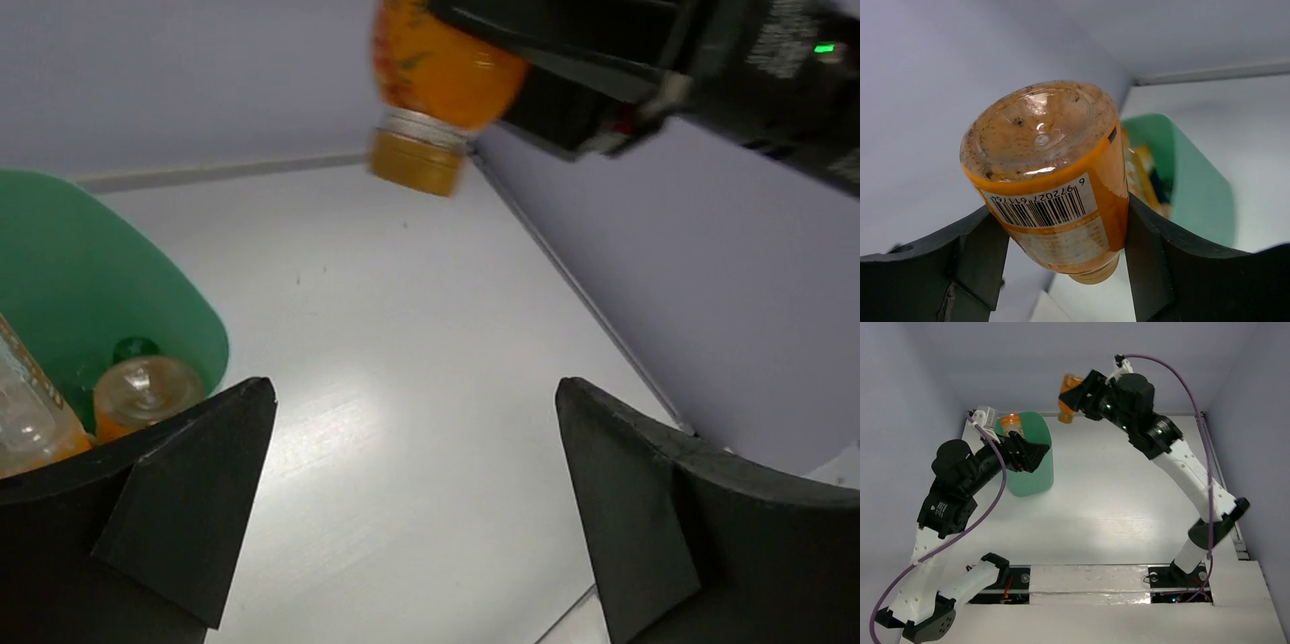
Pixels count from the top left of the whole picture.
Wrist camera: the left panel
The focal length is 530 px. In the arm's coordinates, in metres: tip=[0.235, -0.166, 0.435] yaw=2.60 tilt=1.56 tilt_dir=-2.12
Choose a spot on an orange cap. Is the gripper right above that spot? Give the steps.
Orange cap: pixel (417, 163)
Spot straight below the gripper: (239, 625)
Gap right in the picture ≈ -0.001 m
Gap up in the picture ≈ 0.102 m
Picture right, in the arm's axes = (cos(yaw), sin(yaw)) = (cos(2.60), sin(2.60)) = (-0.857, 0.516)
Picture up, in the arm's axes = (-sin(yaw), cos(yaw)) = (-0.516, -0.857)
Move = gap right * picture right + gap up * picture up = -0.001 * (-0.857, 0.516) + 0.102 * (-0.516, -0.857) = (-0.052, -0.088) m
New position = tip + move = (0.235, -0.166) + (-0.052, -0.088) = (0.183, -0.254) m
Distance to move = sqrt((-0.052)^2 + (-0.088)^2) = 0.102 m
Lined up (within 0.02 m)? 0.102 >= 0.02, so no
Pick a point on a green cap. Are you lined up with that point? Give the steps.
Green cap: pixel (135, 349)
Spot straight below the gripper: (239, 625)
Gap right in the picture ≈ -0.126 m
Gap up in the picture ≈ 0.152 m
Picture right, in the arm's axes = (cos(yaw), sin(yaw)) = (cos(2.60), sin(2.60)) = (-0.857, 0.516)
Picture up, in the arm's axes = (-sin(yaw), cos(yaw)) = (-0.516, -0.857)
Move = gap right * picture right + gap up * picture up = -0.126 * (-0.857, 0.516) + 0.152 * (-0.516, -0.857) = (0.030, -0.195) m
New position = tip + move = (0.235, -0.166) + (0.030, -0.195) = (0.265, -0.361) m
Distance to move = sqrt(0.030^2 + (-0.195)^2) = 0.197 m
Lined up (within 0.02 m)? 0.197 >= 0.02, so no
